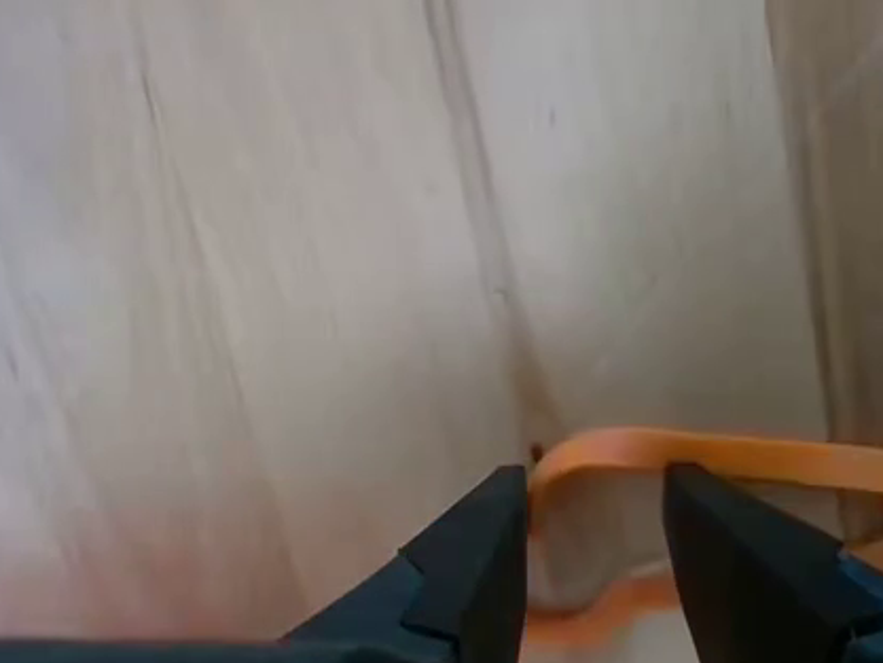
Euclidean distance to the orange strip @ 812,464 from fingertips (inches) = 1.3
